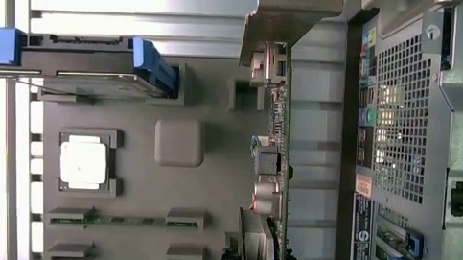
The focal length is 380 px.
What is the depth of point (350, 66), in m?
0.35
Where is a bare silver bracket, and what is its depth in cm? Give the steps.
Location: (293, 3)
Opposite edges: (257, 7), (338, 14)
Size in the image = sqrt((338 - 257)**2 + (14 - 7)**2) = 81 px
True size ~ 2.4 cm
Depth = focal length * true size / size in the image = 380 * 2.4 / 81 = 11.3 cm
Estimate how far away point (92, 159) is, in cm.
35.1
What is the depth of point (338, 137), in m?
0.38
